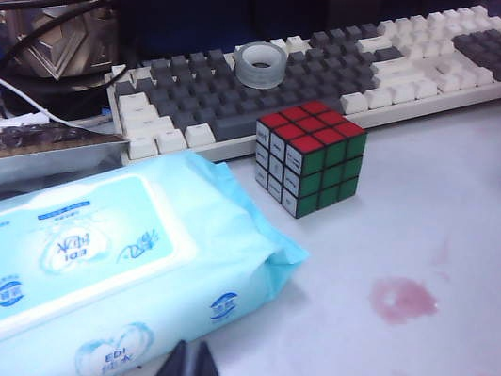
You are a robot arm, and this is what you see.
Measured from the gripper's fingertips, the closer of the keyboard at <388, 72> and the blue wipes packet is the blue wipes packet.
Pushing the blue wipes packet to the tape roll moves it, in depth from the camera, farther
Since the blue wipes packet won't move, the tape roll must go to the left in the image to meet it.
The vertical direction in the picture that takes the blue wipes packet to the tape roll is up.
